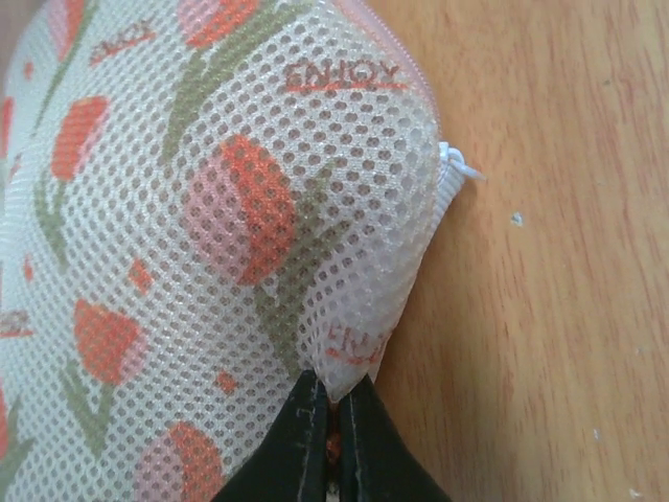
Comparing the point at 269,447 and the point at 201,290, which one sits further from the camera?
the point at 201,290

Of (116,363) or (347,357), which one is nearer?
(347,357)

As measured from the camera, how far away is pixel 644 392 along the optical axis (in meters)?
0.089

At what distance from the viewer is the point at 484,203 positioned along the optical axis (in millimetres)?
106

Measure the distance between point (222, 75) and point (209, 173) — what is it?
0.024 meters

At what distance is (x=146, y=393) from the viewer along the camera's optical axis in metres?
0.101

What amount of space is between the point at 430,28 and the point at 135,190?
0.297 feet

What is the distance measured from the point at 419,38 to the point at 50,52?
0.115 metres

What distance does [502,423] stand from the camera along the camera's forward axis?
0.104 metres

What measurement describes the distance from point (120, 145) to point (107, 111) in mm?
12

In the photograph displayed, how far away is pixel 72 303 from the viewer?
0.361ft

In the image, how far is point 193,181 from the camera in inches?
3.78

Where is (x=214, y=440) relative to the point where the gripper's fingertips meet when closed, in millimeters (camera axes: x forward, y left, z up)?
(2, 29, -12)

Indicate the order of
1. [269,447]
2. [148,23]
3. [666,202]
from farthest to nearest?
[148,23] > [666,202] > [269,447]

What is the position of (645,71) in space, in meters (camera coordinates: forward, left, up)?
(0.088, -0.068, 0.038)

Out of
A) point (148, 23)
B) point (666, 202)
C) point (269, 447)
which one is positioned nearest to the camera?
point (269, 447)

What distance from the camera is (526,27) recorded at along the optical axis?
10.0 centimetres

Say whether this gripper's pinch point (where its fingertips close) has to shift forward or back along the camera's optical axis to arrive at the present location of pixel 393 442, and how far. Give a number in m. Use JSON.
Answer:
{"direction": "back", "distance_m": 0.033}

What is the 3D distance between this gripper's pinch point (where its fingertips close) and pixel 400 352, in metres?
0.031

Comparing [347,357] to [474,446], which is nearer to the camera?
[347,357]

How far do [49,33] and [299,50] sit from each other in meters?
0.095

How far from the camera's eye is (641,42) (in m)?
0.088

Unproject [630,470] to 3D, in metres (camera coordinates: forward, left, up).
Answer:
(0.090, -0.067, -0.049)

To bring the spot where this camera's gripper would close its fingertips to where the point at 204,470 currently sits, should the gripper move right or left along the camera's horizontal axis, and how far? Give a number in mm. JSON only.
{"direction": "left", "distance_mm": 31}

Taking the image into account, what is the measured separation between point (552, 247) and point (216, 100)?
87 millimetres

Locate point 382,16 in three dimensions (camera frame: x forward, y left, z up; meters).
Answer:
(0.121, -0.015, 0.069)

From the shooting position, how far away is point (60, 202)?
11.2cm
